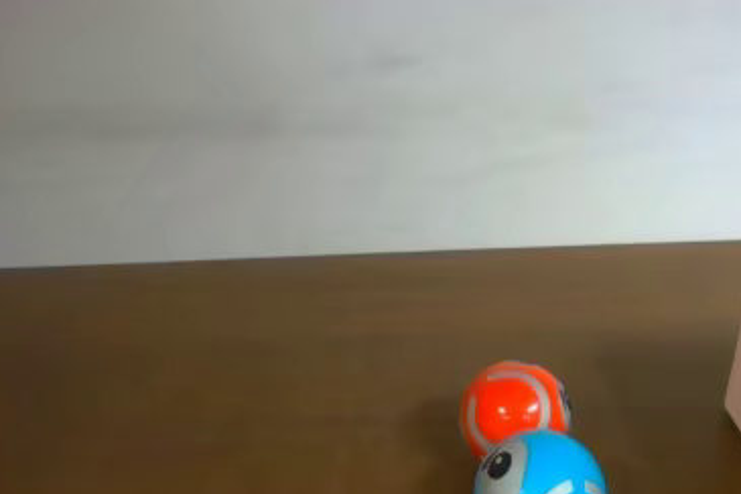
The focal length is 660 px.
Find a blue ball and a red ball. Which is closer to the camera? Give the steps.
Blue ball: at (539, 486), depth ≈ 27.6 cm
Red ball: at (516, 403), depth ≈ 32.9 cm
Compare the depths: 27.6 < 32.9
Closer: blue ball
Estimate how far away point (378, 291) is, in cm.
55.8
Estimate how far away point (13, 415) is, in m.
0.42
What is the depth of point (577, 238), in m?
0.63
